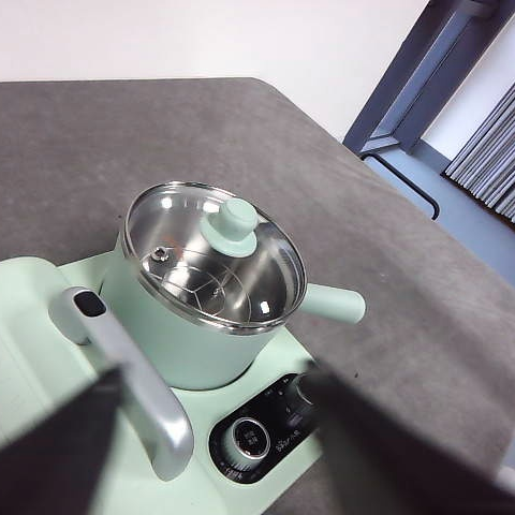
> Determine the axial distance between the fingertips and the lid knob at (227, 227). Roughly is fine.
10in
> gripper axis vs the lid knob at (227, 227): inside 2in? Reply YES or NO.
YES
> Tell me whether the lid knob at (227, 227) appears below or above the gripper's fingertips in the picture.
above
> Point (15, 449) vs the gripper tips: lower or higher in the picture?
lower
